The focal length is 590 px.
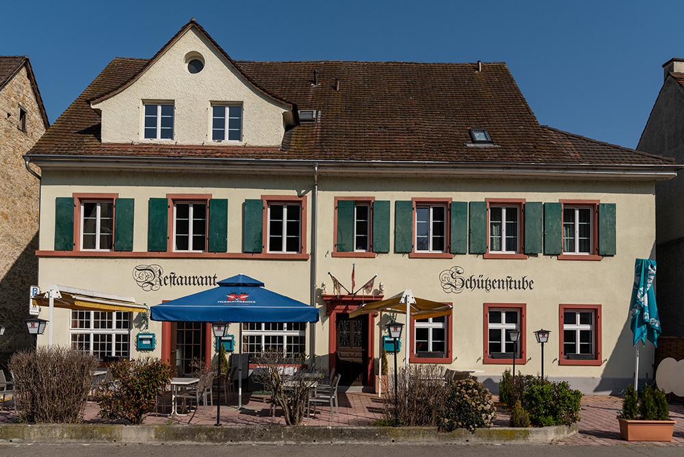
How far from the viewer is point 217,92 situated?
47.7ft

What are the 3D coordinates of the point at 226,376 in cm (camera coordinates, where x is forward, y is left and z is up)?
(1206, 235, -301)

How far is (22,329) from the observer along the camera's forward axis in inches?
690

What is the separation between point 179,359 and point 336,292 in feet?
13.2

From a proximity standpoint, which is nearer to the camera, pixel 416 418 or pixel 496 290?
pixel 416 418

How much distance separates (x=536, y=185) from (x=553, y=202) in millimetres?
562

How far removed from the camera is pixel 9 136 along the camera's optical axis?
17.2 m

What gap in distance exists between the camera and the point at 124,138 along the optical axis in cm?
1435

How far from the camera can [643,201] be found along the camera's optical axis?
14234 mm

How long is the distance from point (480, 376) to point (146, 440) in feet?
25.9

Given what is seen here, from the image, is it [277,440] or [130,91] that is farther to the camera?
[130,91]

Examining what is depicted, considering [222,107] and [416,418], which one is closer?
[416,418]

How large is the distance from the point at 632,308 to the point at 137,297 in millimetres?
11251

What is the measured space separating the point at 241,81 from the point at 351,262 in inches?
205

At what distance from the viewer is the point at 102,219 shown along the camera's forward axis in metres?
14.1

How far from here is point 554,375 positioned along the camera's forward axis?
45.4ft

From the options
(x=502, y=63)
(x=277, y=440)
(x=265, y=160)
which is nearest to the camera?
(x=277, y=440)

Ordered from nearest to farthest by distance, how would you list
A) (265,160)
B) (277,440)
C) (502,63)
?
(277,440) → (265,160) → (502,63)

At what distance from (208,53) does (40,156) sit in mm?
4630

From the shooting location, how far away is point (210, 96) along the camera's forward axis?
1449 centimetres

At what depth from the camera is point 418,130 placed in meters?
15.5

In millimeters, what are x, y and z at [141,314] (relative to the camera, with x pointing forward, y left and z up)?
(13750, 4652, -1988)

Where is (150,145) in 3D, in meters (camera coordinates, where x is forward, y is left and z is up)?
(14.30, 4.64, 2.00)
